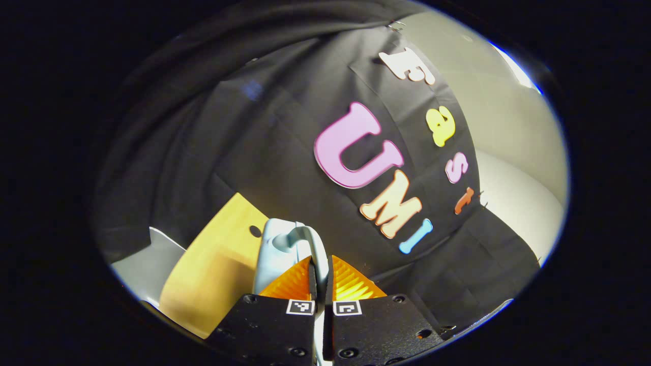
(1) Need depth of the spot at (211, 186) from the camera. Answer in a sentence.
Solution: The spot at (211, 186) has a depth from the camera of 58.9 cm.
(2) Tell me: the spot at (365, 291) or the spot at (216, 200), which is nearer the camera? Answer in a sentence.
Solution: Depth-wise, of the spot at (365, 291) and the spot at (216, 200), the nearer is the spot at (365, 291).
(3) ok so the spot at (339, 205) and the spot at (338, 107), which one is further away from the camera in this shot
Answer in a sentence.
Solution: Ranking the spot at (339, 205) and the spot at (338, 107) by depth, the farther comes out as the spot at (339, 205).
(4) Please estimate how far the spot at (218, 117) lies from the spot at (338, 107). Answer in a sentence.
Solution: The direct distance between the spot at (218, 117) and the spot at (338, 107) works out to 47.5 cm.
(5) i need the depth for the spot at (218, 117)
Answer in a sentence.
Solution: The estimated depth of the spot at (218, 117) from the camera is 48.3 cm.
